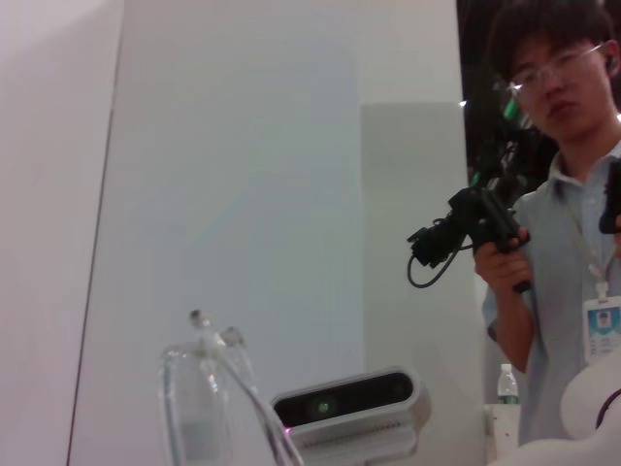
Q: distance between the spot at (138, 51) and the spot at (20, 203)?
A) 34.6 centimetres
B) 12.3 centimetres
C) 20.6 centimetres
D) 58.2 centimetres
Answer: A
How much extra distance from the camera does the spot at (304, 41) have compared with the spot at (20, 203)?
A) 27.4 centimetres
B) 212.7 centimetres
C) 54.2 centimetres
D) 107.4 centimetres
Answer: A
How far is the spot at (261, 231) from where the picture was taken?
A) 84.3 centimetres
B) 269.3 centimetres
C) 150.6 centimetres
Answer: A
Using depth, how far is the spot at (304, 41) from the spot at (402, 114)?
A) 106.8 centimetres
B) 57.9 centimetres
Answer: A
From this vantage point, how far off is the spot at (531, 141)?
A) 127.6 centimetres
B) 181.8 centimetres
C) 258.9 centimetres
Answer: A
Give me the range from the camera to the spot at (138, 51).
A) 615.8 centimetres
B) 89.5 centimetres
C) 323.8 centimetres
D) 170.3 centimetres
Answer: B
